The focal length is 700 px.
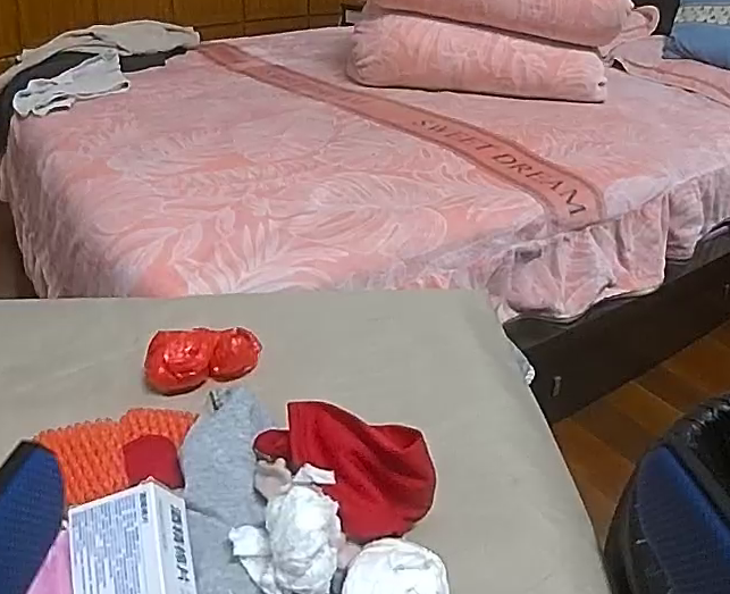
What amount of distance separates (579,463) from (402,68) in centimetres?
94.0

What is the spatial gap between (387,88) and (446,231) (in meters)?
0.761

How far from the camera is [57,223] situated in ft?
3.580

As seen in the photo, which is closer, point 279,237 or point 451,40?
point 279,237

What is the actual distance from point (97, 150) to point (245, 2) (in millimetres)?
2567

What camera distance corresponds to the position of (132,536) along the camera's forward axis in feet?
1.001

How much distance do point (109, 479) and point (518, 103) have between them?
4.410ft

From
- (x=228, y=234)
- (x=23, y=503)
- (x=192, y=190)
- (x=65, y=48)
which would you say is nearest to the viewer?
(x=23, y=503)

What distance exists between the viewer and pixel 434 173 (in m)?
1.102

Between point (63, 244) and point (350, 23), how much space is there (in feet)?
8.262

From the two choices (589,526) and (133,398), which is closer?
(589,526)

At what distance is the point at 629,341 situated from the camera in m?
1.257

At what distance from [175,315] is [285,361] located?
0.125 meters

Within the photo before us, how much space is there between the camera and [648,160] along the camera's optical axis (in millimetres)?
1223

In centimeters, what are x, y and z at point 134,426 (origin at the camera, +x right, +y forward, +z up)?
(-15.6, 45.2, -8.9)

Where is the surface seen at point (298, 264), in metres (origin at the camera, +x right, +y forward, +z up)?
(-0.080, 0.832, 0.039)

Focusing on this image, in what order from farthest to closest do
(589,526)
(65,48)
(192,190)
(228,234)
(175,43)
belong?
(175,43), (65,48), (192,190), (228,234), (589,526)

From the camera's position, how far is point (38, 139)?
1.333 metres

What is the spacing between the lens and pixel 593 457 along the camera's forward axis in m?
1.174

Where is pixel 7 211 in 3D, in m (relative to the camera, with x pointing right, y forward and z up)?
(-1.232, 2.175, 0.282)

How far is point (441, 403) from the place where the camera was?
0.513 meters

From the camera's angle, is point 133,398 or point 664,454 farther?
point 133,398

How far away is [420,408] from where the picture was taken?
1.671 ft
